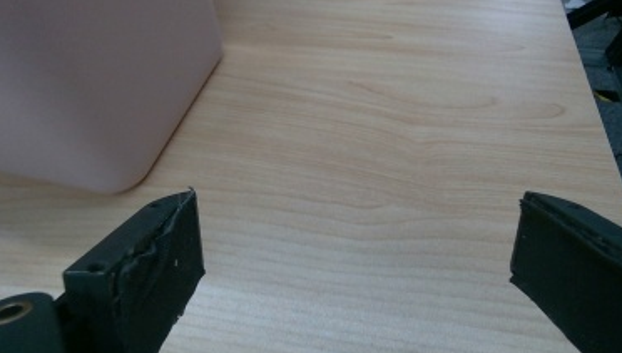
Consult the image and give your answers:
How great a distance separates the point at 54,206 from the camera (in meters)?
0.204

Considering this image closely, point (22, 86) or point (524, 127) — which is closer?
point (22, 86)

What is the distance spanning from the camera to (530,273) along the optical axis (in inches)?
3.31

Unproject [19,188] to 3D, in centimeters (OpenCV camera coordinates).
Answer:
(-16.8, 0.7, 21.3)

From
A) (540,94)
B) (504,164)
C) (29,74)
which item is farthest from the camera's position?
(540,94)

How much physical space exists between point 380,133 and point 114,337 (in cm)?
18.7

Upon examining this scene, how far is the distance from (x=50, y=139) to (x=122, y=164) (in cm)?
3.3

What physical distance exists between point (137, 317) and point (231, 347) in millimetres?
103

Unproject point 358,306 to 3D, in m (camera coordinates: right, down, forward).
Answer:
(0.022, 0.060, 0.164)

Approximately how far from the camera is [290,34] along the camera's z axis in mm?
288

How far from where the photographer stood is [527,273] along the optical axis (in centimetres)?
8.5

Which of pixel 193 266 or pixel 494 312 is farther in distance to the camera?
pixel 494 312

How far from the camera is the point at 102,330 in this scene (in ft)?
0.201

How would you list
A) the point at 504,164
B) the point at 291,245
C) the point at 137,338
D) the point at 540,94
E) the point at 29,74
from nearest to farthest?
the point at 137,338 < the point at 29,74 < the point at 291,245 < the point at 504,164 < the point at 540,94

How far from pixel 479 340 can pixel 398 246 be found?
0.053 metres

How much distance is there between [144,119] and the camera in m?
0.200

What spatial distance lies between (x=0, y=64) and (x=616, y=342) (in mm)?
203

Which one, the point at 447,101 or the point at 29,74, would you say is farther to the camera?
the point at 447,101

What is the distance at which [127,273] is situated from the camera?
0.208 ft

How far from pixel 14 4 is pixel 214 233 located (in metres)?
0.119

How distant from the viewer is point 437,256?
175 millimetres

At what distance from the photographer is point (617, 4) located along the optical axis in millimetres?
1017

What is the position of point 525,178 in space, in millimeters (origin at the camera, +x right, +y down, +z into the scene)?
(121, 1, 199)
